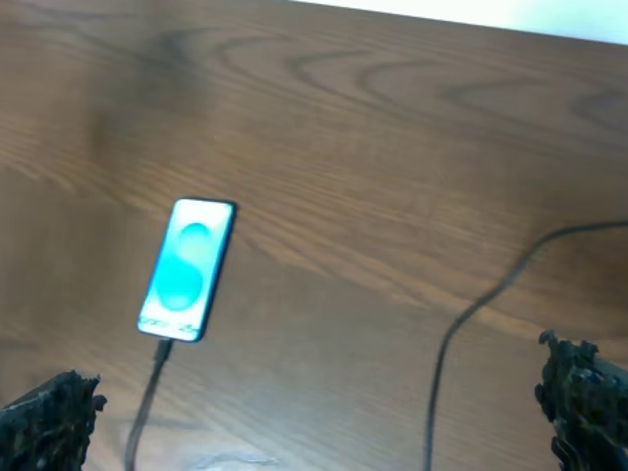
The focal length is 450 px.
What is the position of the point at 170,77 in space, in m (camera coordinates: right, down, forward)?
(-0.194, -0.214, 0.602)

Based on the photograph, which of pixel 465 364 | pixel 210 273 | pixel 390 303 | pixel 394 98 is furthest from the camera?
pixel 394 98

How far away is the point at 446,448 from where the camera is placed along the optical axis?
1.295 feet

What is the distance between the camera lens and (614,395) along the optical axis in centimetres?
7.3

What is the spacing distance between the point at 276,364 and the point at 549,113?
39.0 centimetres

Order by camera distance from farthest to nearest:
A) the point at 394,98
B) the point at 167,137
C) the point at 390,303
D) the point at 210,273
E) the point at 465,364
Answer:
the point at 167,137 > the point at 394,98 > the point at 210,273 > the point at 390,303 > the point at 465,364

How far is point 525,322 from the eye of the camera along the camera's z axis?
16.53 inches

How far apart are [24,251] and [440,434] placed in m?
0.515

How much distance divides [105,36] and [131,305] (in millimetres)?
418

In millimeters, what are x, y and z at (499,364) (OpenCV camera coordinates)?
(166, 116, 411)

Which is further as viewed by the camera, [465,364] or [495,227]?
[495,227]

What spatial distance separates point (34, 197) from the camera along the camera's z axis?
0.571 metres

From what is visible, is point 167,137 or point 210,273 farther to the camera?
point 167,137

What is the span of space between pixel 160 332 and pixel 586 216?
1.450 ft

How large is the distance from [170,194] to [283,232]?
15.1 centimetres

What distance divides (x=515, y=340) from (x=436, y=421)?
103mm

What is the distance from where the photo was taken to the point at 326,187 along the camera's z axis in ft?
1.652

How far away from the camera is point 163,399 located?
0.452 metres

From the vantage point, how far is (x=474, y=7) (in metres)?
0.529

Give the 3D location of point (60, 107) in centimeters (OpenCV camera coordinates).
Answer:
(-35.6, -17.9, 61.8)

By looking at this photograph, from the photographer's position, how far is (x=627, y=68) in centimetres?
49.2

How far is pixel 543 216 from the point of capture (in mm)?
452

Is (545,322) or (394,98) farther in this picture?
(394,98)
